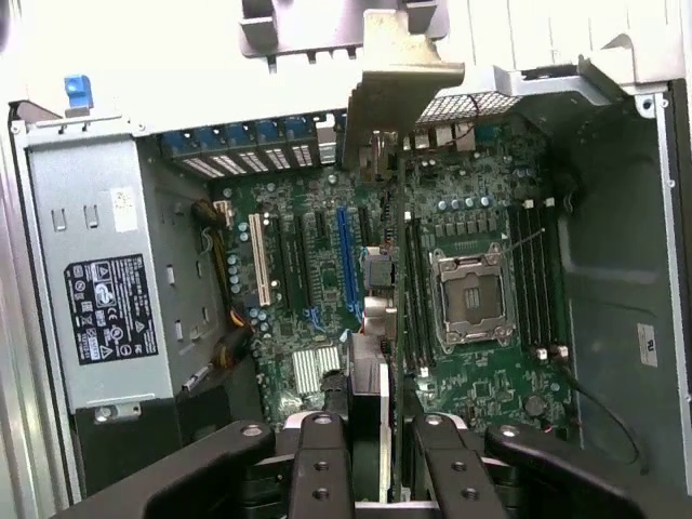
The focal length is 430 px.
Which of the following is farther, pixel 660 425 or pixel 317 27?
pixel 317 27

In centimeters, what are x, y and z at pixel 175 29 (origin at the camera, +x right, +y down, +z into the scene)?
(-16.7, -23.2, 41.6)

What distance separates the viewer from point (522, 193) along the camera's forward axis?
1.343 ft

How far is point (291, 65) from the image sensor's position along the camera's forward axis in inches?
16.49

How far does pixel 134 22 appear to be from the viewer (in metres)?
0.415

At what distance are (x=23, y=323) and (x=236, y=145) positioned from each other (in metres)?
0.295

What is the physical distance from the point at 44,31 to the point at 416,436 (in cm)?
51.5

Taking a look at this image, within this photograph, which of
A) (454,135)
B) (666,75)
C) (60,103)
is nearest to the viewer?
(666,75)

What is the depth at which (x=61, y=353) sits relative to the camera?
10.37 inches

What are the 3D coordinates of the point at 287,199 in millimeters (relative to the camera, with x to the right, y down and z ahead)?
(-55, -62, 406)

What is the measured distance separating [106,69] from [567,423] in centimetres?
57.7

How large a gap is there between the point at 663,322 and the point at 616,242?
0.235ft

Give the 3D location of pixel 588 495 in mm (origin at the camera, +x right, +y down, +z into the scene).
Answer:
(48, 46, 83)

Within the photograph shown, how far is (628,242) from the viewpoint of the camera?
0.312m

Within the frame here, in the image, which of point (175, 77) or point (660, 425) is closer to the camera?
point (660, 425)

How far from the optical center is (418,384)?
0.418 metres

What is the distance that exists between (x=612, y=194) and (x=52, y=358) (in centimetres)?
41.0

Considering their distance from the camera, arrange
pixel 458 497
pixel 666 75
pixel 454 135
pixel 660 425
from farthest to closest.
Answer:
pixel 454 135 → pixel 660 425 → pixel 666 75 → pixel 458 497

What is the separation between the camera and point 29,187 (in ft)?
0.845

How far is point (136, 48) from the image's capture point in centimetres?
41.5

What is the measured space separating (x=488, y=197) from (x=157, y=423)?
1.102 feet

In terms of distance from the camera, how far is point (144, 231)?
263 mm

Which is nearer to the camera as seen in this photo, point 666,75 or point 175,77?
point 666,75
